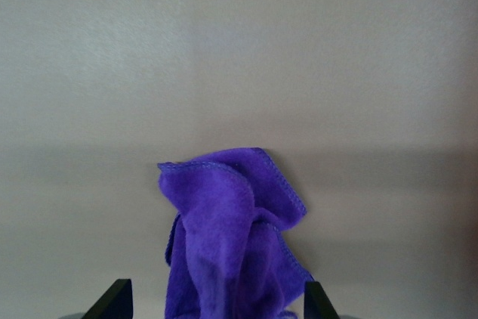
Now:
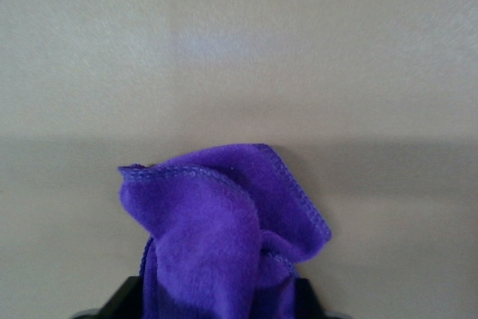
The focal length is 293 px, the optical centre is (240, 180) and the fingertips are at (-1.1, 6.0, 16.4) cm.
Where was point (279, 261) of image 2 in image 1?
[270, 228]
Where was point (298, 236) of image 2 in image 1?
[283, 212]
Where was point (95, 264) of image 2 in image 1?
[133, 236]
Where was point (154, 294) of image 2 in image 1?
[181, 254]
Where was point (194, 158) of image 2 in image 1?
[210, 157]
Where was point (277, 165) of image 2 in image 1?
[267, 162]
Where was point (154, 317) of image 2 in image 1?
[181, 269]
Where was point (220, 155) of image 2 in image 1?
[228, 155]
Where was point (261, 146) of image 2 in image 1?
[257, 149]
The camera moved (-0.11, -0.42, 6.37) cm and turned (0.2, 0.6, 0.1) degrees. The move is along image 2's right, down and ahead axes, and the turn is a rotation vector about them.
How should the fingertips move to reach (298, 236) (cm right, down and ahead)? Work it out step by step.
Match in image 1: (283, 212)
Lens distortion: small
Corrected for the turn = (283, 212) rotated by (-0.2, -0.6, -0.1) degrees = (280, 213)
Shift in y = 213 − 236 = -23 px
Pixels from centre = 213 − 180 = 33 px
Depth = (focal length × move down − pixels from centre × move ahead) / shift = (293 × (-0.42) − 33 × 6.37) / (-23) = (-123.06 − 210.21) / (-23) = -333.27 / (-23) = 14.5 cm
Right of the camera = (x − centre x) × depth / focal length = (298 − 240) × 14.5 / 293 = 2.9 cm
Down from the camera = (y − centre y) × depth / focal length = (236 − 180) × 14.5 / 293 = 2.8 cm
From the fingertips = (right, down, depth) − fingertips = (2.9, 2.8, 14.5) − (-1.1, 6.0, 16.4) = (4.0, -3.2, -1.9) cm
Between the fingers? no
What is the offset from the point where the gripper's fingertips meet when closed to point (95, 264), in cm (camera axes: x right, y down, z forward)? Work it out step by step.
Match in image 1: (133, 236)
Lens distortion: small
Corrected for the turn = (133, 236) rotated by (-0.2, -0.6, -0.1) degrees = (130, 237)
Shift in x = 130 − 95 = 35 px
Pixels from centre = 130 − 240 = -110 px
Depth = (focal length × move right − pixels from centre × move ahead) / shift = (293 × (-0.11) − (-110) × 6.37) / 35 = (-32.23 − (-700.7)) / 35 = 668.47 / 35 = 19.1 cm
Right of the camera = (x − centre x) × depth / focal length = (95 − 240) × 19.1 / 293 = -9.5 cm
Down from the camera = (y − centre y) × depth / focal length = (264 − 180) × 19.1 / 293 = 5.5 cm
From the fingertips = (right, down, depth) − fingertips = (-9.5, 5.5, 19.1) − (-1.1, 6.0, 16.4) = (-8.4, -0.5, 2.7) cm
Between the fingers? no
